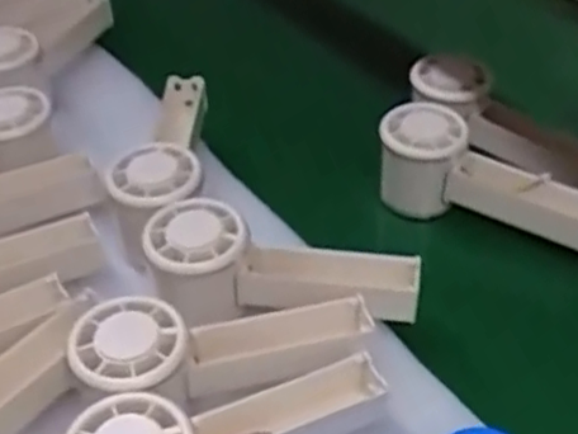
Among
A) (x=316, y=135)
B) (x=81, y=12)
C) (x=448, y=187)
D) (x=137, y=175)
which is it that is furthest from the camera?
(x=316, y=135)

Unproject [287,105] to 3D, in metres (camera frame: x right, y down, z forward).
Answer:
(-0.003, -0.180, 1.350)

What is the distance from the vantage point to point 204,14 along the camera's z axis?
918mm

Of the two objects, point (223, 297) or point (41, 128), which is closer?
point (223, 297)

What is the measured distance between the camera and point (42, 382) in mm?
419

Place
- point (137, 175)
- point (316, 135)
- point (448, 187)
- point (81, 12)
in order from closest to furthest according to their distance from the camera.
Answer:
point (137, 175), point (448, 187), point (81, 12), point (316, 135)

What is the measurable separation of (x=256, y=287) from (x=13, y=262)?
0.443ft

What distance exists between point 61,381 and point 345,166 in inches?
47.29

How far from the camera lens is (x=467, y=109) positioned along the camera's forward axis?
574 millimetres

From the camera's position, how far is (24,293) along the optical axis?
44.8cm

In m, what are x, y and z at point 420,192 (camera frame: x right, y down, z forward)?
(0.086, -0.016, 0.547)

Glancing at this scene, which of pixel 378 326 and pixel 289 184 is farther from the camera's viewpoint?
pixel 289 184

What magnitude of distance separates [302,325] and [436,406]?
9.0 centimetres

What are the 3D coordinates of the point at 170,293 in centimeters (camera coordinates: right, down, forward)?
(-6.4, 4.1, 45.1)

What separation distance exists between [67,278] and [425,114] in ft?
0.814

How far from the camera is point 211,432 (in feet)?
1.297

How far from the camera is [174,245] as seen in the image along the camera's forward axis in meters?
0.446

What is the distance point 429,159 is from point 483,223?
6.9 centimetres

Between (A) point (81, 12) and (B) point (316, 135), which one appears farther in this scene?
(B) point (316, 135)

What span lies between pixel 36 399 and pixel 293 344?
0.131 metres

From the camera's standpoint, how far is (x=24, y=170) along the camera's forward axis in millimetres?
514

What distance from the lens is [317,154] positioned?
5.021ft

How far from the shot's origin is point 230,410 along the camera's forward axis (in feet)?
1.299
